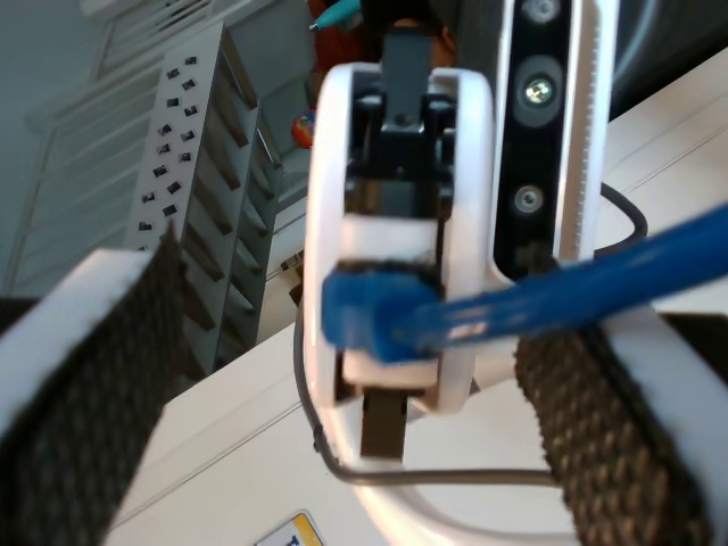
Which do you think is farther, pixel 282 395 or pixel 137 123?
pixel 137 123

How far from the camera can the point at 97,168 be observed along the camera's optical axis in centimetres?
339.3

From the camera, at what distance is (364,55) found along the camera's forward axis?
120.90 inches

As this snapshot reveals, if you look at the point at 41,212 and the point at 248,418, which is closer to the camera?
the point at 248,418

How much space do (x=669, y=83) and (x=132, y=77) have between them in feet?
8.78

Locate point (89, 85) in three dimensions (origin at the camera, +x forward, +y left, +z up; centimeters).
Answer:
(354.9, 143.8, 93.9)

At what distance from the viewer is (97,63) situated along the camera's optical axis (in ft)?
11.76

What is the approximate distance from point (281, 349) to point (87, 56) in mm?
2733

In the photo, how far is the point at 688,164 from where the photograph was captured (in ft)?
5.38

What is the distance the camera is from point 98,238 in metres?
3.27

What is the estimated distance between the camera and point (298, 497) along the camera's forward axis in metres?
1.40

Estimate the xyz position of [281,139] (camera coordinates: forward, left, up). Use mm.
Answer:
(4371, 572, 827)

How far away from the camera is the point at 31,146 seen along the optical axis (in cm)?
349.9

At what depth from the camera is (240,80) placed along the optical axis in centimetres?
371.1

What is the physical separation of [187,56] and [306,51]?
0.66 m

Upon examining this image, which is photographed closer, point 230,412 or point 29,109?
point 230,412

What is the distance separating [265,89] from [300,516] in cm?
302.2
